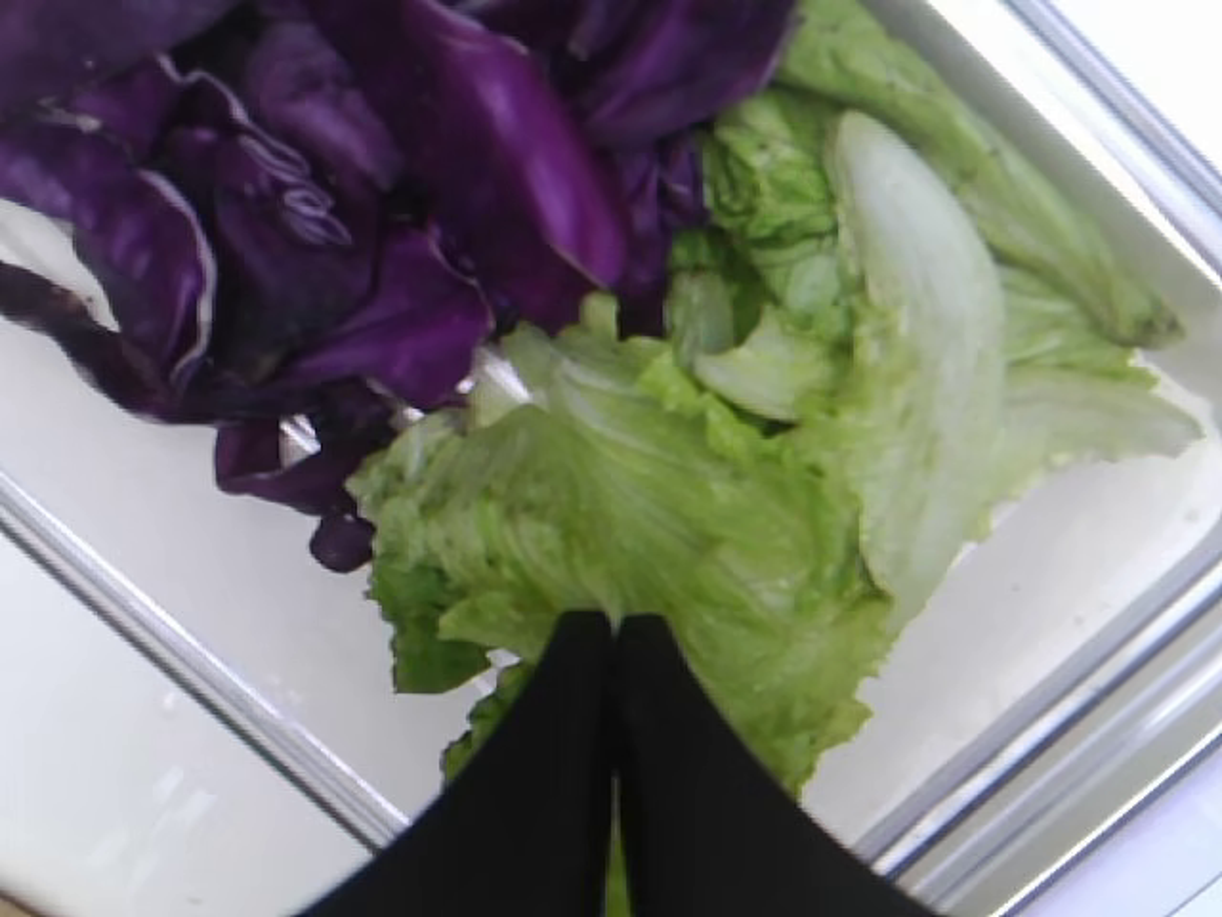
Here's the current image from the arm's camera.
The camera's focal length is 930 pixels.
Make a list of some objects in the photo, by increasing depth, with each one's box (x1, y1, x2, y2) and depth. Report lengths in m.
- green lettuce leaf: [777, 0, 1180, 348]; 0.130 m
- purple cabbage leaf: [571, 0, 794, 149]; 0.131 m
- green lettuce leaf: [355, 329, 894, 793]; 0.131 m
- purple cabbage leaf: [306, 0, 626, 288]; 0.132 m
- purple cabbage leaf: [0, 0, 239, 118]; 0.132 m
- green lettuce leaf: [789, 113, 1004, 625]; 0.135 m
- green lettuce leaf: [1001, 267, 1153, 386]; 0.136 m
- purple cabbage leaf: [59, 55, 181, 160]; 0.136 m
- purple cabbage leaf: [242, 19, 403, 191]; 0.136 m
- green lettuce leaf: [993, 367, 1201, 501]; 0.139 m
- green lettuce leaf: [703, 88, 836, 245]; 0.139 m
- green lettuce leaf: [747, 235, 852, 342]; 0.139 m
- green lettuce leaf: [693, 306, 844, 422]; 0.141 m
- purple cabbage leaf: [157, 73, 378, 382]; 0.143 m
- green lettuce leaf: [666, 229, 769, 369]; 0.150 m
- purple cabbage leaf: [273, 225, 493, 409]; 0.150 m
- purple cabbage leaf: [0, 120, 216, 384]; 0.152 m
- green lettuce leaf: [370, 562, 489, 693]; 0.153 m
- clear plastic container: [0, 0, 1222, 904]; 0.167 m

